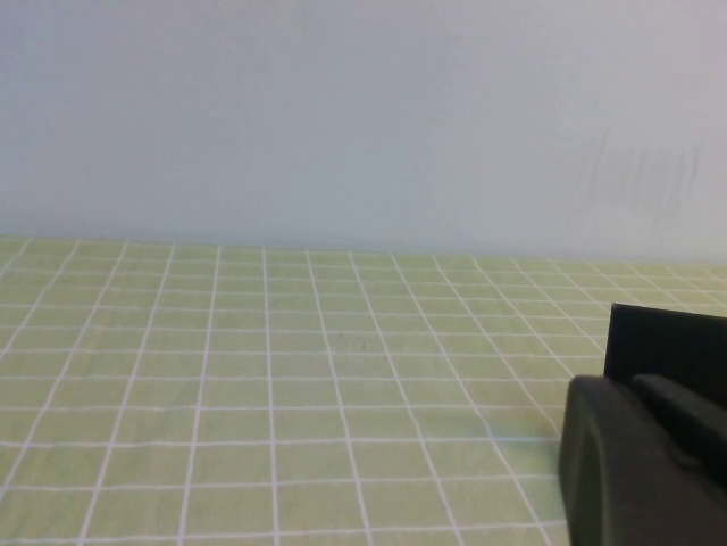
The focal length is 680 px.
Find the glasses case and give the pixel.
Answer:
[669,342]

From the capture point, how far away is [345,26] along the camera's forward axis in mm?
688

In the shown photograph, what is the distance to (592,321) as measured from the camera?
0.670 meters

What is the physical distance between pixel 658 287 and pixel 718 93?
230mm

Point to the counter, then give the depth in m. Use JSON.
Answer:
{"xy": [285, 377], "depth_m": 0.508}

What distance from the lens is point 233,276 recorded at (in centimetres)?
67.6

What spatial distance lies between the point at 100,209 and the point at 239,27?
23.8 centimetres

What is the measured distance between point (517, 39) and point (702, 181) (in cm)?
30.1

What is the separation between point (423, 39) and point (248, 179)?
233 millimetres

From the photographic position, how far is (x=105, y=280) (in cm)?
63.7

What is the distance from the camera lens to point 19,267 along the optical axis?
0.640 metres

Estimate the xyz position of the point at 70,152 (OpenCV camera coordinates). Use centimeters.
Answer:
(-29.2, -13.1, 69.9)

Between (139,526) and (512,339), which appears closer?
(139,526)

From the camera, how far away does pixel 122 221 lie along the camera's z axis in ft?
2.416

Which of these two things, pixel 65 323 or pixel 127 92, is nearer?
pixel 65 323

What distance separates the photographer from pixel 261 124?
0.716 m

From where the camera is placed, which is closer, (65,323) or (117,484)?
(117,484)

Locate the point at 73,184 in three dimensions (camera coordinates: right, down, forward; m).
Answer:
(-0.295, -0.100, 0.713)

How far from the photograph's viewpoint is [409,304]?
662 millimetres
